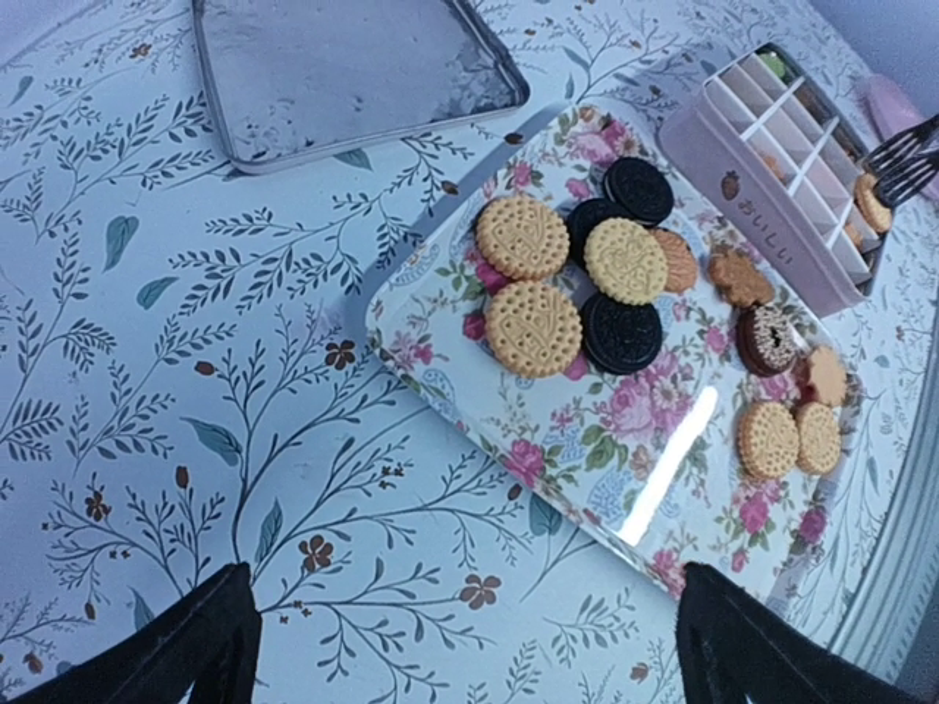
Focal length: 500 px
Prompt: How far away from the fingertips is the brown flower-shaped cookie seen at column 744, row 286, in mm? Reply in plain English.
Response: The straight-line distance between the gripper tips and the brown flower-shaped cookie seen at column 744, row 286 is 267mm.

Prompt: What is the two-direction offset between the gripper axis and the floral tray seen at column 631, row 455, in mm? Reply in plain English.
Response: Aligning the claw with the floral tray seen at column 631, row 455 in the gripper frame takes 84mm to the right and 67mm down.

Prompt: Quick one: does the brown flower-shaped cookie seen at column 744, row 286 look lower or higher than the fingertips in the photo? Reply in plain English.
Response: In the photo, the brown flower-shaped cookie seen at column 744, row 286 appears higher than the fingertips.

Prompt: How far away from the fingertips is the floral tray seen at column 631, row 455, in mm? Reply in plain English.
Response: The straight-line distance between the gripper tips and the floral tray seen at column 631, row 455 is 170mm.

